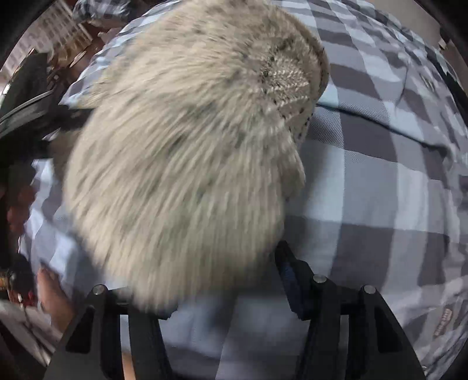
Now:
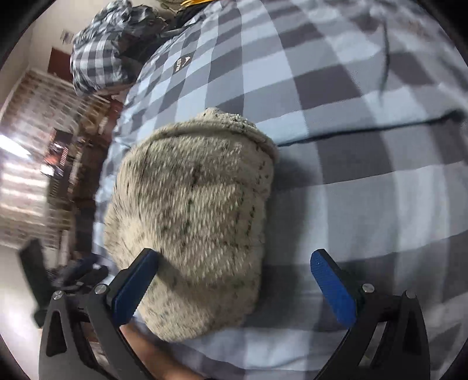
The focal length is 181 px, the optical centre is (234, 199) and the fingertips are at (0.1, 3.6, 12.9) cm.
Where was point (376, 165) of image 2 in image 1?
[385, 152]
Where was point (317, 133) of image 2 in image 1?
[345, 108]
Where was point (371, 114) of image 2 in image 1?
[387, 116]
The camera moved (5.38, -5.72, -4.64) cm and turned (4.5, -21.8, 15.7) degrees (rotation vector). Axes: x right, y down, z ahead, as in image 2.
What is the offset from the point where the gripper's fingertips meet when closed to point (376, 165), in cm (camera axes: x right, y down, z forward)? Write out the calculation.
Match in image 1: (385, 152)
Lens distortion: too large to triangulate
Depth by eye ≈ 12.1 cm
Right of the camera ≈ 12.6 cm
Down from the camera ≈ -3.1 cm
Offset = (right, down, depth) − fingertips = (12.6, -3.1, 12.1) − (0.1, 3.6, 12.9) = (12.5, -6.7, -0.8) cm
Between the fingers? no
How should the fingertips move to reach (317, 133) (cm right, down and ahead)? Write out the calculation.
Match in image 1: (345, 108)
Lens distortion: too large to triangulate
Depth by eye ≈ 15.0 cm
Right of the camera ≈ 7.9 cm
Down from the camera ≈ -6.3 cm
Offset = (right, down, depth) − fingertips = (7.9, -6.3, 15.0) − (0.1, 3.6, 12.9) = (7.8, -9.9, 2.1) cm
Between the fingers? no
